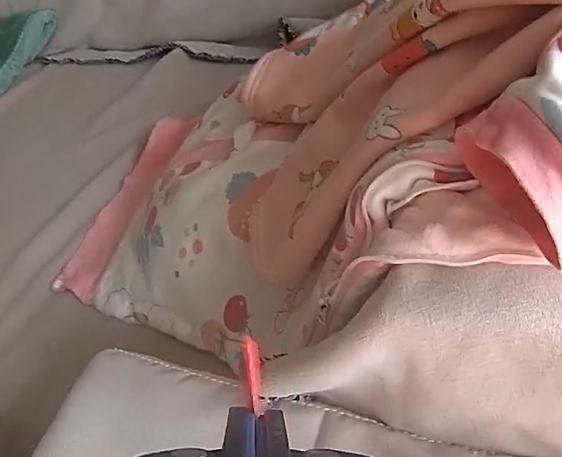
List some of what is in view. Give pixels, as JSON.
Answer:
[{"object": "thin red packet", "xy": [250, 371]}]

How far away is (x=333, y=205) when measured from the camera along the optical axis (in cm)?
37.5

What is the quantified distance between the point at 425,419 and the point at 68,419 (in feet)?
0.81

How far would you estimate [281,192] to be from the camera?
1.498ft

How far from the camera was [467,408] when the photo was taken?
316 mm

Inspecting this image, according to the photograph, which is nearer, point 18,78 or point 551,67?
point 551,67

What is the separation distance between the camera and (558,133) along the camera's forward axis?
0.23 meters

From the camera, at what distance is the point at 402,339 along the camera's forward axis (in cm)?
29.8

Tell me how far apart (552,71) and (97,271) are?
1.573ft

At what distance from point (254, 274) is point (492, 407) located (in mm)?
241

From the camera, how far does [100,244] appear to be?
63.4 cm

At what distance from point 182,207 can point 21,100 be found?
1.683 ft

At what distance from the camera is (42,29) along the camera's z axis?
0.97 meters

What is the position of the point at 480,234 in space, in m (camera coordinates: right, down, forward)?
(0.092, 0.002, 0.285)

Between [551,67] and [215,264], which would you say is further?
[215,264]

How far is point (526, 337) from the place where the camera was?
0.27 m

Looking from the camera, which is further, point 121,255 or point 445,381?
point 121,255

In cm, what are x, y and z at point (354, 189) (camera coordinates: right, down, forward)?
(4.0, -2.1, 34.4)
